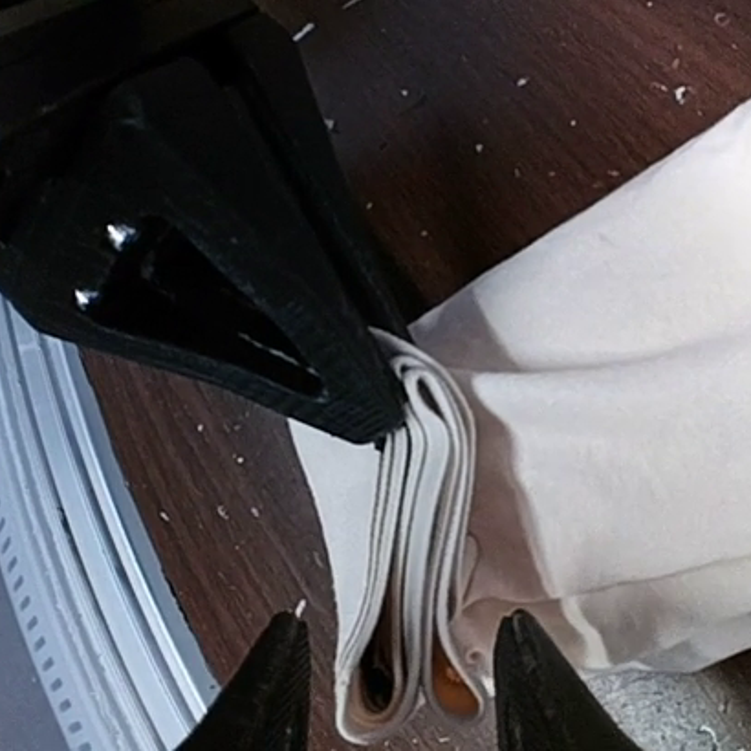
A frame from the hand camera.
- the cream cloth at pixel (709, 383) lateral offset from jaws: Right by 2 inches
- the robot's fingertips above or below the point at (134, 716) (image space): Above
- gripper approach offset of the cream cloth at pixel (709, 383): 1 inch
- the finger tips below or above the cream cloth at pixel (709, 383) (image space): Below
